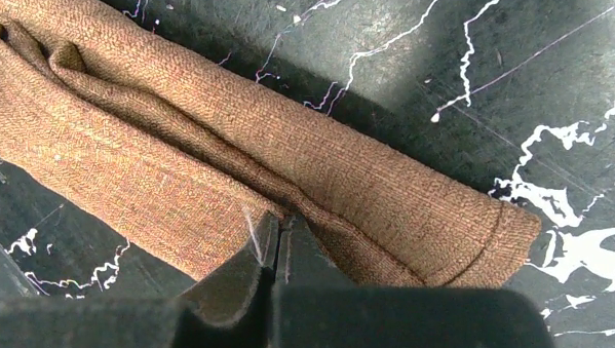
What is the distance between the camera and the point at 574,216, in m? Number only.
0.118
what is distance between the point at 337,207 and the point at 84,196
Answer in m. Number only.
0.099
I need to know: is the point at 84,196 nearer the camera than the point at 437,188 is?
no
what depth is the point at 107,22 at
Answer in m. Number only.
0.140
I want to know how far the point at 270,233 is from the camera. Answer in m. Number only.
0.123
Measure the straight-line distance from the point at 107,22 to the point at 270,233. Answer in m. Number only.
0.086
